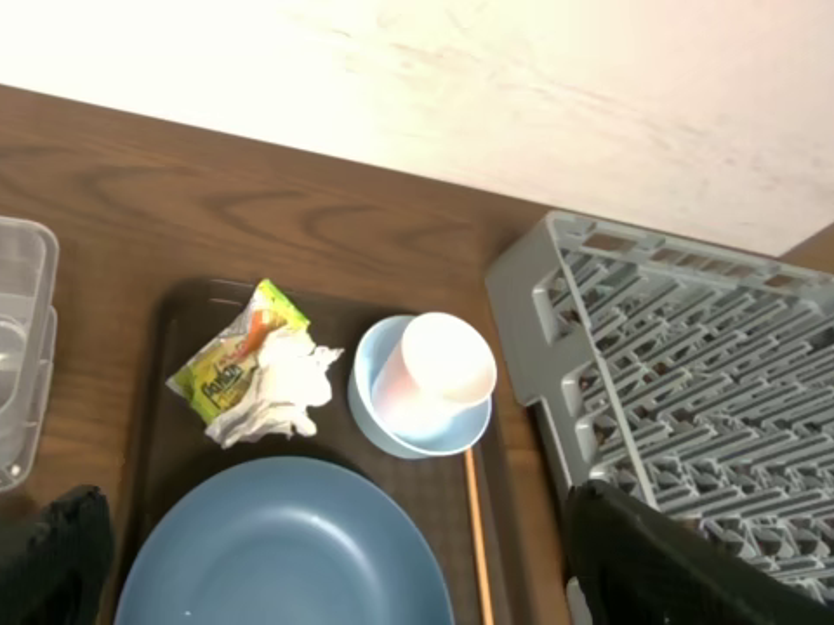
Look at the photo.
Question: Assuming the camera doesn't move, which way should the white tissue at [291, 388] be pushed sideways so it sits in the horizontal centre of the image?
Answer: Right

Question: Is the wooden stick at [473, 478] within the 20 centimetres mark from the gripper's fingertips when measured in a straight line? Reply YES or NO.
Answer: NO

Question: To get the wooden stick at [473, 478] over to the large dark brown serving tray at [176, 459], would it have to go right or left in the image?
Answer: Left

